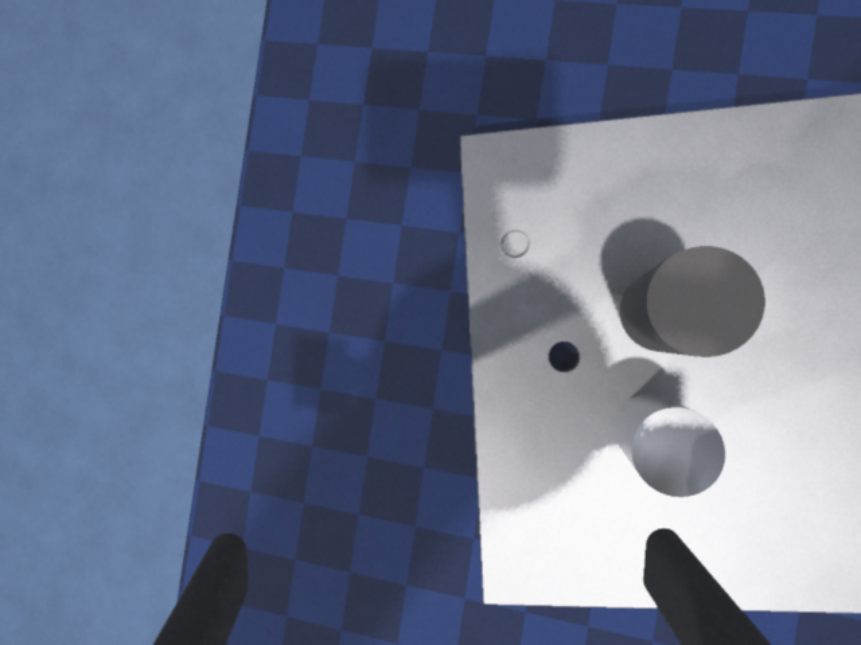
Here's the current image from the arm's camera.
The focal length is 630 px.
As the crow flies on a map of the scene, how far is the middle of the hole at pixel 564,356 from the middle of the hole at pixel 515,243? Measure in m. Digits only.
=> 0.042
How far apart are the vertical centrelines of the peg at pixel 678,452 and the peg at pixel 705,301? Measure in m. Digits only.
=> 0.039
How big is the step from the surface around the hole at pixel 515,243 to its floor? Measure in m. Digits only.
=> 0.005
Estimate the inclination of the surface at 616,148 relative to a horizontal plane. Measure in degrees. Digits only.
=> 0
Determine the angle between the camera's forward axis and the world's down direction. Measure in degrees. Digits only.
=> 10
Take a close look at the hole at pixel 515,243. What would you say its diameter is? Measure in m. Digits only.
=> 0.010
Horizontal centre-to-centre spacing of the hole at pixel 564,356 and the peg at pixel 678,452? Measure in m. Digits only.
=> 0.037
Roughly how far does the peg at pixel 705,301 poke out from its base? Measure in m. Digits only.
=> 0.057
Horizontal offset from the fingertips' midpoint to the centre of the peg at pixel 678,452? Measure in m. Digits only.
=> 0.058
